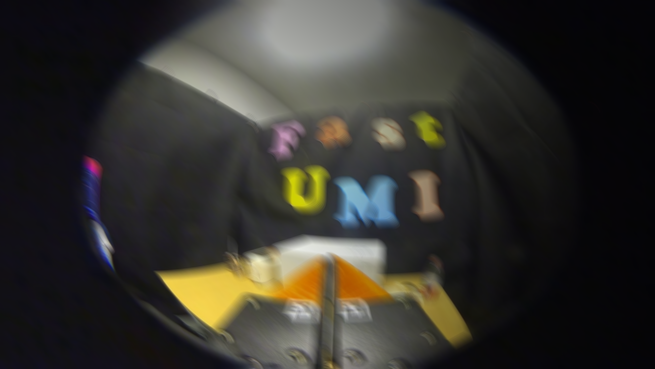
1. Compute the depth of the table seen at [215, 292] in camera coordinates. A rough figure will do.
43 cm
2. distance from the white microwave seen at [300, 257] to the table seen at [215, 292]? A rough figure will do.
44 cm
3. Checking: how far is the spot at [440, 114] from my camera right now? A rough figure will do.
98 cm
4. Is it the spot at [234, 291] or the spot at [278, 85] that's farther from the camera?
the spot at [278, 85]
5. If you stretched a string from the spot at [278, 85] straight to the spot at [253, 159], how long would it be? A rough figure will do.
172 cm
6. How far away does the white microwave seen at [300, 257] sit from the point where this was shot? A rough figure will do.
54 cm
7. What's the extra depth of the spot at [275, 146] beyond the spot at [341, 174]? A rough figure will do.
22 cm
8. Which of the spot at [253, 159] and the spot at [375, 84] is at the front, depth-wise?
the spot at [253, 159]
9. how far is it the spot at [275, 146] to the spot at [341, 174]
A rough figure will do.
65 cm
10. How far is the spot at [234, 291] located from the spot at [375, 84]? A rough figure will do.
287 cm
